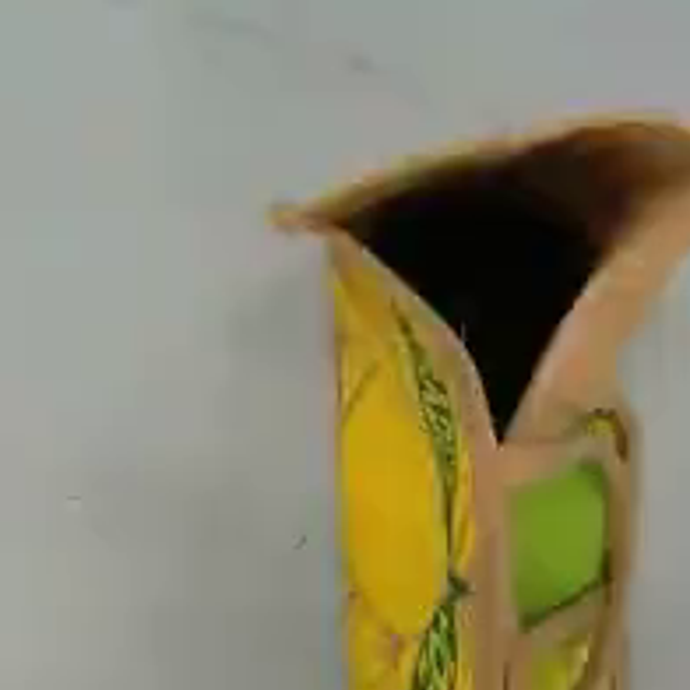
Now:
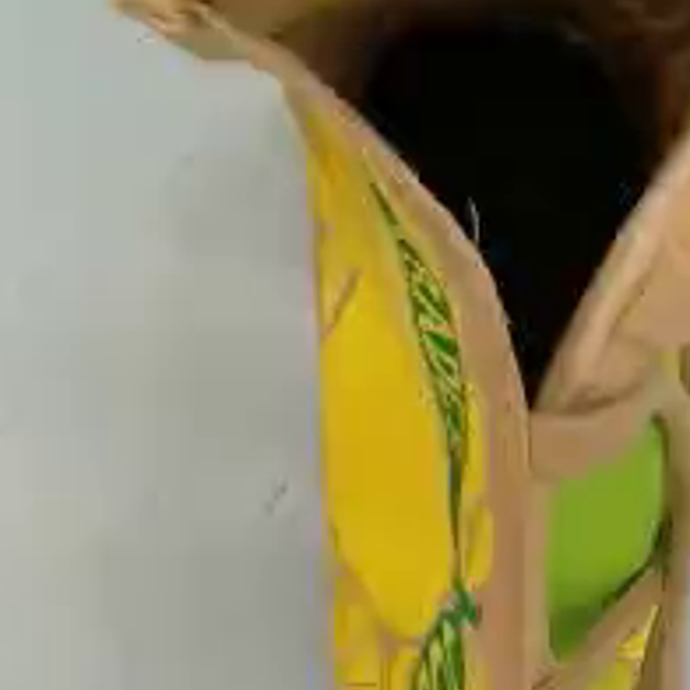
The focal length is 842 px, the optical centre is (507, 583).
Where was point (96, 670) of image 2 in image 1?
out of view
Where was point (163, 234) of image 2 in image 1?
[218, 345]
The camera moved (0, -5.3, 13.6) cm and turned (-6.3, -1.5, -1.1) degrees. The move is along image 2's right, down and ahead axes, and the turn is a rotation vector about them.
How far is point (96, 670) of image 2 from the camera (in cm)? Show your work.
Same point in image 1: out of view, so can't triangulate
Estimated depth: about 57.3 cm
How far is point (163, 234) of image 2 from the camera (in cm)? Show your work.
Same point in image 1: (218, 345)
Lens distortion: small
With the camera's turn undone = (218, 345) rotated by (6.3, 1.5, 1.1) degrees = (237, 238)
Parallax in x = 237 - 163 = 74 px
Pixels from centre = 237 - 507 = -270 px
Depth = (focal length * move right - pixels from centre * move ahead) / parallax = (842 * 0 - (-270) * 13.6) / 74 = (0 - (-3672)) / 74 = 3672 / 74 = 49.6 cm
